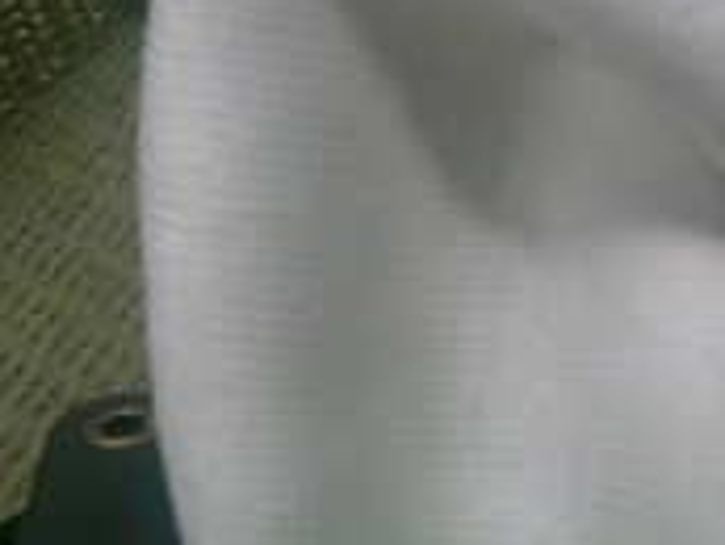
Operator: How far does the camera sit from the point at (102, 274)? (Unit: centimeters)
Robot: 38.2 centimetres
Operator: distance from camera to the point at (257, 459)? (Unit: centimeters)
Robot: 6.3 centimetres
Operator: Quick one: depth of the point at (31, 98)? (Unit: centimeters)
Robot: 43.7 centimetres
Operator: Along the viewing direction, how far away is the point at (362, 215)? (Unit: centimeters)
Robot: 6.1 centimetres
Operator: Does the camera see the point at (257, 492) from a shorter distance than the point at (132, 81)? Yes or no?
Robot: yes
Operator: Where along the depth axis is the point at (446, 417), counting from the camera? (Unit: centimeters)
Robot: 6.8 centimetres
